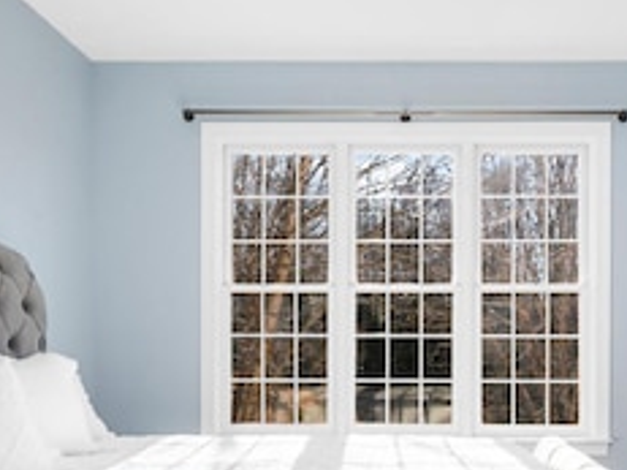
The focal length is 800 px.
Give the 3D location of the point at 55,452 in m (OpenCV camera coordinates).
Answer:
(-0.78, 0.68, 2.49)

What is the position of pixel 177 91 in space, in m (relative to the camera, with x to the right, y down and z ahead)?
(-0.70, -0.75, 4.59)

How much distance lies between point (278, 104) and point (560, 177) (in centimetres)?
159

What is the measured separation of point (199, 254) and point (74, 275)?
25.3 inches

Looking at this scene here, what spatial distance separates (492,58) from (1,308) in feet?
8.89

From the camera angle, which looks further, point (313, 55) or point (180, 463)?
point (313, 55)

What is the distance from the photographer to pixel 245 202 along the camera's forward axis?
4588 millimetres

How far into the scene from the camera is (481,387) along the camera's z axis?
4.27 meters

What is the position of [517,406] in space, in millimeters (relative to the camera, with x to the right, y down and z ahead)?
(1131, 945, 4220)

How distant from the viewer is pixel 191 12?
3947 mm

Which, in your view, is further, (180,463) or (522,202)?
(522,202)

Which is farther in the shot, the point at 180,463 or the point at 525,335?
the point at 525,335

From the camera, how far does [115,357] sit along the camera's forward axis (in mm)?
4438

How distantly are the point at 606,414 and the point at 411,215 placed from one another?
1.53 m

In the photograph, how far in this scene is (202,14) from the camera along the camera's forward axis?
3970mm

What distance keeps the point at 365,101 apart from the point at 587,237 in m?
1.42

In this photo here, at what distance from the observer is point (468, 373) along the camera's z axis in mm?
4287

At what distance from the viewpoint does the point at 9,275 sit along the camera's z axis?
10.6ft

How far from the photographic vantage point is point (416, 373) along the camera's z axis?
4325 millimetres

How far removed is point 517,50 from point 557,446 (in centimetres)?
237

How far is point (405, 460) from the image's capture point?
2.30m
